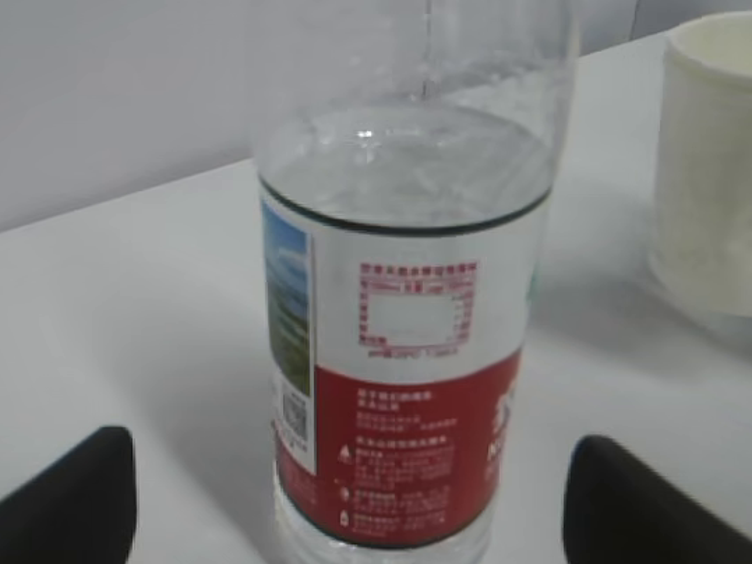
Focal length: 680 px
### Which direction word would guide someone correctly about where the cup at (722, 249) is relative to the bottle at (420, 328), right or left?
Right

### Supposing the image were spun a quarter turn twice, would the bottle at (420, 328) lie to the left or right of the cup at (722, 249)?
Right

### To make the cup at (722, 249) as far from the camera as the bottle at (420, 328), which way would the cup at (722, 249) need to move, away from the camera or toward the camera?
Toward the camera

